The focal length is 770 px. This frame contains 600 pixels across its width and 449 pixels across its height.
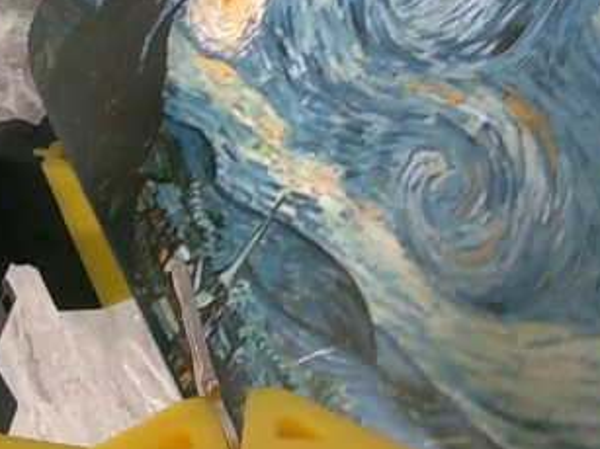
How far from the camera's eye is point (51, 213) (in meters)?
0.19

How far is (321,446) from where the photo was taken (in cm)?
8.0

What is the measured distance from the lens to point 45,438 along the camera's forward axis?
32.5 centimetres

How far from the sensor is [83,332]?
1.004 ft

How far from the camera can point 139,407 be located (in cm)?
27.9

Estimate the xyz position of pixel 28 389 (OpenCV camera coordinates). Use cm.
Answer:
(-12.0, 7.3, 33.6)

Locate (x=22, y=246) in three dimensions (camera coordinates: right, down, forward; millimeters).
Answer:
(-74, 6, 198)

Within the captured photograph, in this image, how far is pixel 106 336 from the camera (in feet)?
0.97

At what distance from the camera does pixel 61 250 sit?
0.20m

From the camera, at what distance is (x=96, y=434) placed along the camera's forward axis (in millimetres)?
298

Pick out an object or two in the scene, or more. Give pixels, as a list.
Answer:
- key (192, 332)
- box (475, 69)
